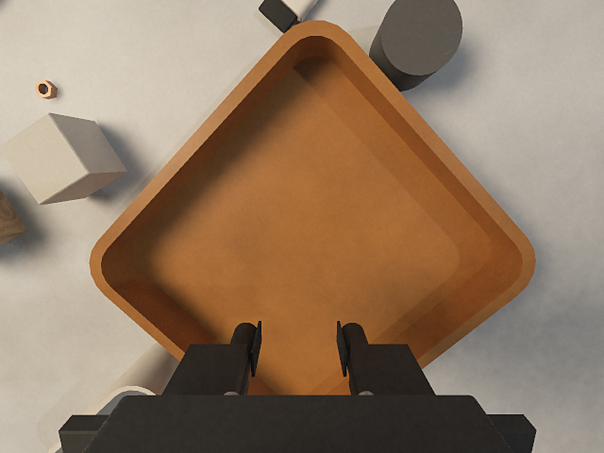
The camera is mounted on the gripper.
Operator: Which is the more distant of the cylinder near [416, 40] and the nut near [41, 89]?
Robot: nut
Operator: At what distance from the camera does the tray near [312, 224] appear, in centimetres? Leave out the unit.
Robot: 20.7
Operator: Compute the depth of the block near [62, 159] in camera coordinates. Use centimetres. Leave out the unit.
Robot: 17.1
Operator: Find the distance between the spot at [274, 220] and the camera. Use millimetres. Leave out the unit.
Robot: 208
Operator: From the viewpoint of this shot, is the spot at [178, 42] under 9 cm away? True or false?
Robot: false
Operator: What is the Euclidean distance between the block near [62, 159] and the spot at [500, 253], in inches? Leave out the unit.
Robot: 10.3
